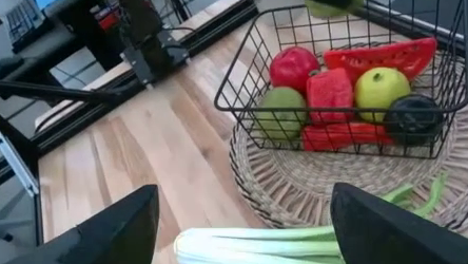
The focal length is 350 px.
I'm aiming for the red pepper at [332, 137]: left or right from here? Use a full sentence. Aligning the TCP with the red pepper at [332, 137] requires a shift to the right.
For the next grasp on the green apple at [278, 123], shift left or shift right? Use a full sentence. Relative to the gripper, the green apple at [278, 123] is on the right.
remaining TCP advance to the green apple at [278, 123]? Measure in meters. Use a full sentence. The approach depth from the fingertips to the green apple at [278, 123] is about 0.37m.
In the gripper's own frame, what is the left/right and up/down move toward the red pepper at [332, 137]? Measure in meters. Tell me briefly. Go 0.15m right and 0.11m down.
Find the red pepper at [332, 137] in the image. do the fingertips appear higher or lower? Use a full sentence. In the image, the fingertips appear lower than the red pepper at [332, 137].
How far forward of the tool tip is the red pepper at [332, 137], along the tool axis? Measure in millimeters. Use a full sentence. Ignoring sideways offset, the red pepper at [332, 137] is ahead of the fingertips along the gripper's pointing direction by 346mm.
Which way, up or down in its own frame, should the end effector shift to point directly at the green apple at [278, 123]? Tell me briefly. You'd move down.
